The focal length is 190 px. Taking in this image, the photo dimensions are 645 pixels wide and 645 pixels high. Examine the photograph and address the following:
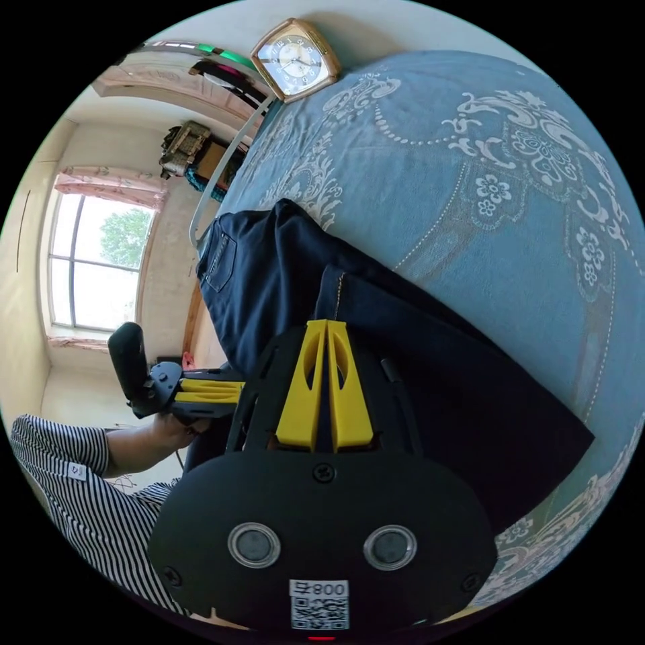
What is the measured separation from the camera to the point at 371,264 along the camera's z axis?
30.3 cm

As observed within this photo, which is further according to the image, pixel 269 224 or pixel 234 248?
pixel 234 248

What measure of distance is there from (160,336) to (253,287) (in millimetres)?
6560

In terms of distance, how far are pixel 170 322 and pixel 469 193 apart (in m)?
6.806

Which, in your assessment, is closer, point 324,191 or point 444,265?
point 444,265

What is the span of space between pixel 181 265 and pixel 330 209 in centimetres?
554.9

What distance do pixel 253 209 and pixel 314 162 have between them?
380 millimetres

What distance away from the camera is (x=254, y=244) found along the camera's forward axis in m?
0.556

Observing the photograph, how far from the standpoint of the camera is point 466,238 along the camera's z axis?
0.223 m

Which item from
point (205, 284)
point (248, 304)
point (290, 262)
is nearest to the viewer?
point (290, 262)

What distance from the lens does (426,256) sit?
0.267m

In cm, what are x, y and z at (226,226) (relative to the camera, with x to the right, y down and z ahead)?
(-45.2, -46.9, 72.5)

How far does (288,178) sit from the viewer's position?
22.55 inches

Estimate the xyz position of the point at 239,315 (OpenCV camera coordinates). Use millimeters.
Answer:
(-282, -44, 585)

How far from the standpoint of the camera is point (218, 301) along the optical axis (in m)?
0.751

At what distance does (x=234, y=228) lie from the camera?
0.669 metres

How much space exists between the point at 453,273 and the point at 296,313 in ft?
1.004

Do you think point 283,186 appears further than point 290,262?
Yes

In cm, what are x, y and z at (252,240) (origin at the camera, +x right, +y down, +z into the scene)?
(-24.6, -29.7, 56.9)

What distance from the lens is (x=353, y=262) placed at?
0.317 m

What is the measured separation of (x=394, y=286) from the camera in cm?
26.8

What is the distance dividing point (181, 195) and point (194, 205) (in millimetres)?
448

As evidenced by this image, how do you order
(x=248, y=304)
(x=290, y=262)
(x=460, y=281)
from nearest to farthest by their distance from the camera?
(x=460, y=281)
(x=290, y=262)
(x=248, y=304)
